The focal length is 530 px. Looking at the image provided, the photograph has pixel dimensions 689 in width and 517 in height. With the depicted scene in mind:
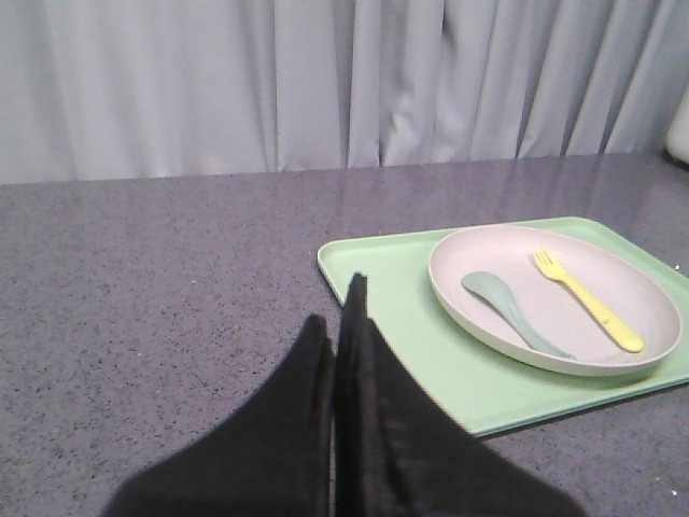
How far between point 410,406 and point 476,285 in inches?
17.32

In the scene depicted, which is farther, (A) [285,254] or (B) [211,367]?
(A) [285,254]

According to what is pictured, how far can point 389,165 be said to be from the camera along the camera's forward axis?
2.716 feet

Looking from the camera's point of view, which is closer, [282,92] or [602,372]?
[602,372]

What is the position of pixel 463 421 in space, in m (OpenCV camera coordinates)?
(0.084, 0.134, 0.379)

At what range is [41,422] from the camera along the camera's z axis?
350 mm

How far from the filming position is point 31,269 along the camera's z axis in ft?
1.644

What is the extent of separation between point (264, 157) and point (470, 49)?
13.39 inches

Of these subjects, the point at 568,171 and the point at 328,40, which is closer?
the point at 328,40

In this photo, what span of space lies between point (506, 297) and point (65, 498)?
1.223 feet

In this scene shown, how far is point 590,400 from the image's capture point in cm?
39.9

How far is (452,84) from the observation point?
80.0cm

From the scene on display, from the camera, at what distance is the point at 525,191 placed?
0.780 m

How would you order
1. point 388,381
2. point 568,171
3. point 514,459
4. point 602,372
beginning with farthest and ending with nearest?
1. point 568,171
2. point 602,372
3. point 514,459
4. point 388,381

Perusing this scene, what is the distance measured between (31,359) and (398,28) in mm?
595

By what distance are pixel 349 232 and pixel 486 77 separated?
0.370 m

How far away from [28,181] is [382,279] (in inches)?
18.32

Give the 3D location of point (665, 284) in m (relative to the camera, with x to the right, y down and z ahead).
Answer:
(0.347, 0.055, 0.577)

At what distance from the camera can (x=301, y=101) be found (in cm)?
72.0

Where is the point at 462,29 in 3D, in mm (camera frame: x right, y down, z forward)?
(167, -293, 759)

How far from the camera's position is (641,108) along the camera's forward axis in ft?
3.112

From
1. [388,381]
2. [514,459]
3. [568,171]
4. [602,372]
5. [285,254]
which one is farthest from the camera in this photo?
[568,171]

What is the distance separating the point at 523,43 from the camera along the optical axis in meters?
0.804
